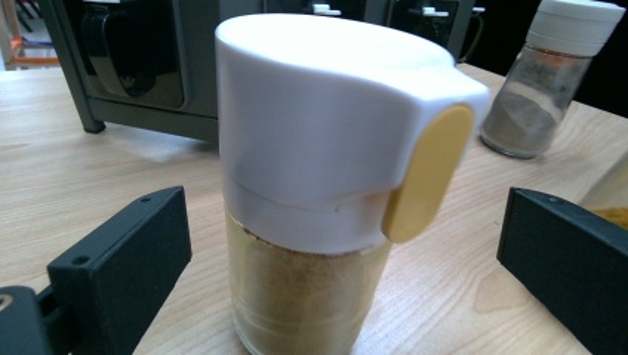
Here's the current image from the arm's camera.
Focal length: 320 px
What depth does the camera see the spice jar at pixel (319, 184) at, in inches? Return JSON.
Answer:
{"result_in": 2.7}
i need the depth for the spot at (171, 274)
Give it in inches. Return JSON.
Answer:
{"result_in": 3.2}
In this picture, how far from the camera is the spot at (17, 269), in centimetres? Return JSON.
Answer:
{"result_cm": 15.6}
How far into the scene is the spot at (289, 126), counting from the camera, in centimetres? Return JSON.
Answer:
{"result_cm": 6.3}
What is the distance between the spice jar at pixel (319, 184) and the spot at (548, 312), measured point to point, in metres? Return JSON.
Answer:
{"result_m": 0.172}
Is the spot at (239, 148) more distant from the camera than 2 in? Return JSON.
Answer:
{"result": true}
